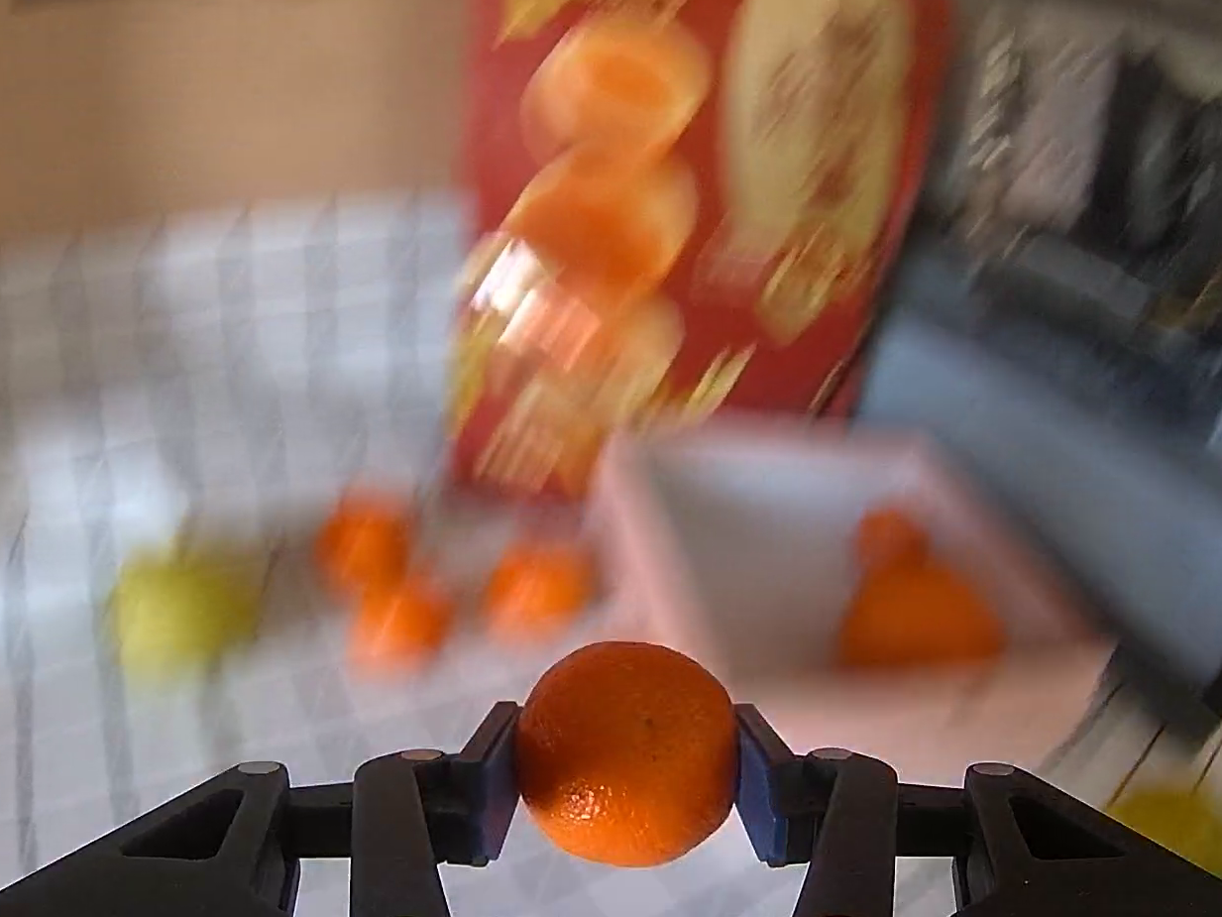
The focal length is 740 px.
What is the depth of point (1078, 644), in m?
0.296
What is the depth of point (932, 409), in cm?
44.7
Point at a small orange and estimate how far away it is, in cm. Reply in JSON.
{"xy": [625, 753], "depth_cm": 12.2}
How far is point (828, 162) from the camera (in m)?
0.347
